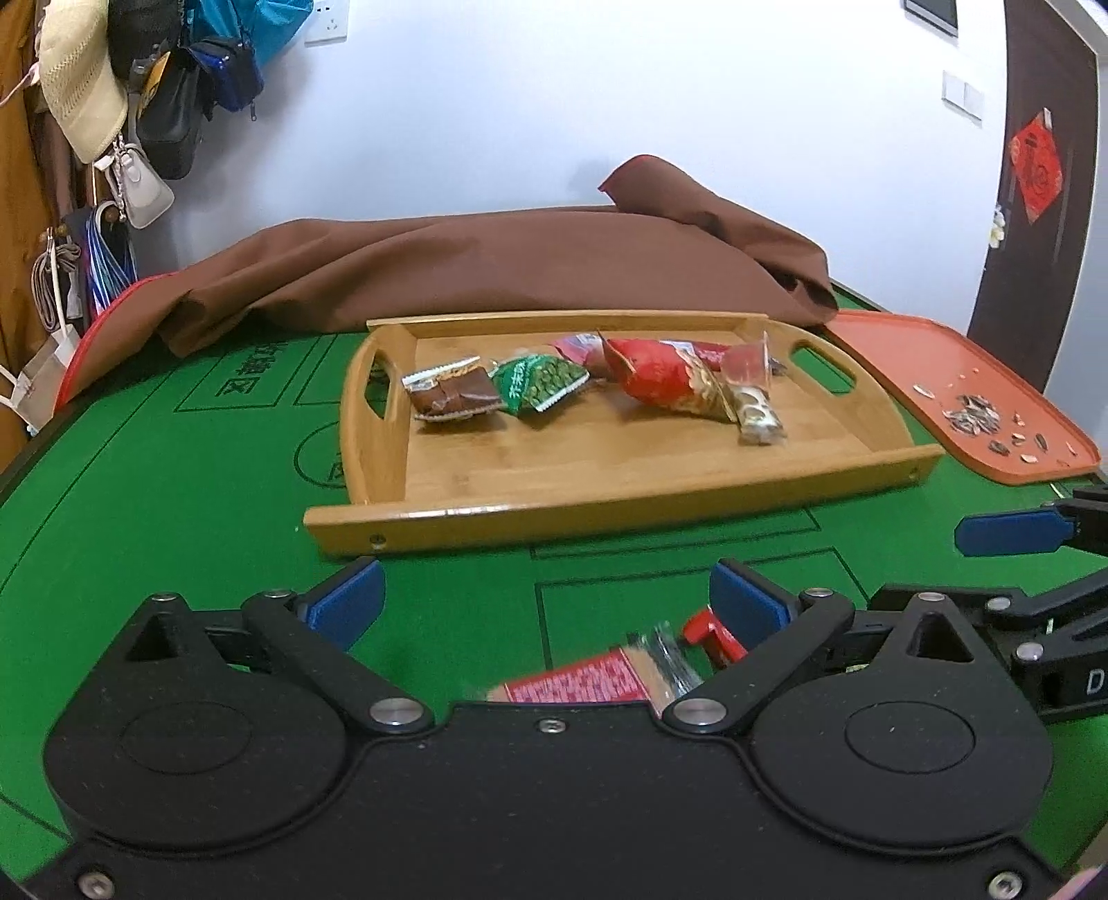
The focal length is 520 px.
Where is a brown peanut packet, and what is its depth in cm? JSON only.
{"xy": [451, 392], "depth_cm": 30.9}
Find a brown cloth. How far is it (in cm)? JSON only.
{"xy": [671, 245], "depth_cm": 56.0}
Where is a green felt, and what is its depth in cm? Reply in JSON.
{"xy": [186, 479], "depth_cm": 26.2}
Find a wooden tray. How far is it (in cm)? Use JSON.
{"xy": [602, 464], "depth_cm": 28.1}
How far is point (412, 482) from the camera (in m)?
0.259
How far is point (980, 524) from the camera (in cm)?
16.7
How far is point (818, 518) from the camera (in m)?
0.259
